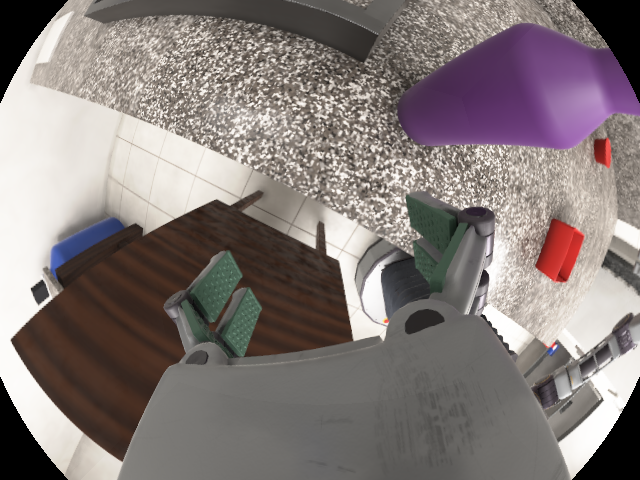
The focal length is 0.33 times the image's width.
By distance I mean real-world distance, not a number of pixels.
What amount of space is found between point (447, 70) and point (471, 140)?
0.222ft

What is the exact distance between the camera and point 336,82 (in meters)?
0.224

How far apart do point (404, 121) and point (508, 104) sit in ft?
0.552

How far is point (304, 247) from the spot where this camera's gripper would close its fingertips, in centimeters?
55.2

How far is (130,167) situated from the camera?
105.3 cm

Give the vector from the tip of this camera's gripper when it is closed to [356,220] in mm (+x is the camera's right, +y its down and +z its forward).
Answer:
(49, -40, 167)

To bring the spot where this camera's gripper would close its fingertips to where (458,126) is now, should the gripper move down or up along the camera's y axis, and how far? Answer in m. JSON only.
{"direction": "up", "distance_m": 0.111}

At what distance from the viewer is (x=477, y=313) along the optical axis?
0.075m

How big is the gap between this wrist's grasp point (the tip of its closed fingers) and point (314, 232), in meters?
1.129

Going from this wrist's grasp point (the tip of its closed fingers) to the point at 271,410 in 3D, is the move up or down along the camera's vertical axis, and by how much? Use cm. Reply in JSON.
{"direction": "down", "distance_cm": 1.6}

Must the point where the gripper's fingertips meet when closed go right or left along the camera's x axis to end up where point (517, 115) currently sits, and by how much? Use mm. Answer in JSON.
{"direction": "right", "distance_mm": 116}

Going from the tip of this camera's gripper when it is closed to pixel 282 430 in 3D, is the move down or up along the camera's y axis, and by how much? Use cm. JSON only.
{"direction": "down", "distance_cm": 1.7}

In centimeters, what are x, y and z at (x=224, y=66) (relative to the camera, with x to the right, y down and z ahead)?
(-13.8, -25.1, 20.7)

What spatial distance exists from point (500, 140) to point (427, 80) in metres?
0.097

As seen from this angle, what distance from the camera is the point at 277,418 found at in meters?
0.024

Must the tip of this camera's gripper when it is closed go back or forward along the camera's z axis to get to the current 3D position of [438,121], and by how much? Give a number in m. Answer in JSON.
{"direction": "forward", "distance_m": 0.028}

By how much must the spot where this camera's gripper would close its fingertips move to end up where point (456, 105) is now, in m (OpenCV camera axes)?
(0.106, -0.120, -0.011)

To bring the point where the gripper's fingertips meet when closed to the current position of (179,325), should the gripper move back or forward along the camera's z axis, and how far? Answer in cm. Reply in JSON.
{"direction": "back", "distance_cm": 5.8}

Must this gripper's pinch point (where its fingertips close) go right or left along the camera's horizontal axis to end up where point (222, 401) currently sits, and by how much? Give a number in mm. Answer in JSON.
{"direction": "left", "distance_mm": 22}

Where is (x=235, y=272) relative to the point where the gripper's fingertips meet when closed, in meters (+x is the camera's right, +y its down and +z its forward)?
(-0.057, 0.009, -0.002)
